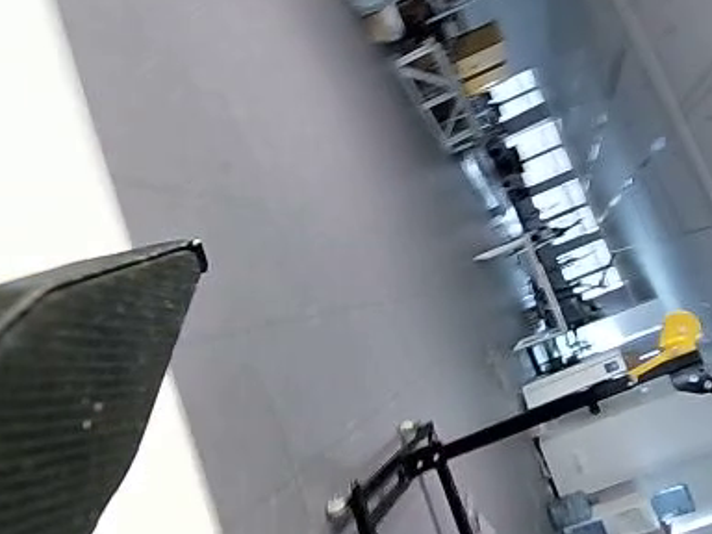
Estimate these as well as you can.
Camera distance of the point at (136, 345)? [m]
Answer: Depth: 0.090 m.
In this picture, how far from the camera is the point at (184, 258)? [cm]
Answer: Roughly 10.0 cm.
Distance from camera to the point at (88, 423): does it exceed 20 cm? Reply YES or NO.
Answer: NO.
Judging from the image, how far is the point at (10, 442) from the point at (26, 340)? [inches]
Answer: Just about 0.4 in.
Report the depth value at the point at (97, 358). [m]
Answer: Estimated at 0.082 m.
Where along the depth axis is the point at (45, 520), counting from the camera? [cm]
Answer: Somewhere near 7.6 cm.
